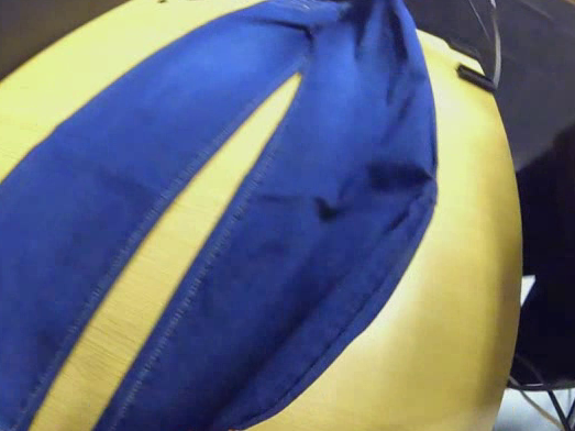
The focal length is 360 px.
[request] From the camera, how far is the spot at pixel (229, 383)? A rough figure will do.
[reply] Roughly 22 cm.
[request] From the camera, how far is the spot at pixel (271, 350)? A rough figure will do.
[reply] Roughly 24 cm.
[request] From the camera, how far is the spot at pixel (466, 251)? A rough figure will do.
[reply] Roughly 35 cm.
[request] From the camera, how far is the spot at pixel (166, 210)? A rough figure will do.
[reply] Roughly 30 cm.
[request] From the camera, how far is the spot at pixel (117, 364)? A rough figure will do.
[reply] Roughly 22 cm.
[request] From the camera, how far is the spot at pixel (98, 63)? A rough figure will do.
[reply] Roughly 44 cm.
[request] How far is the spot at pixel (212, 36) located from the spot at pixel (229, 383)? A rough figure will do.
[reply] Roughly 55 cm.
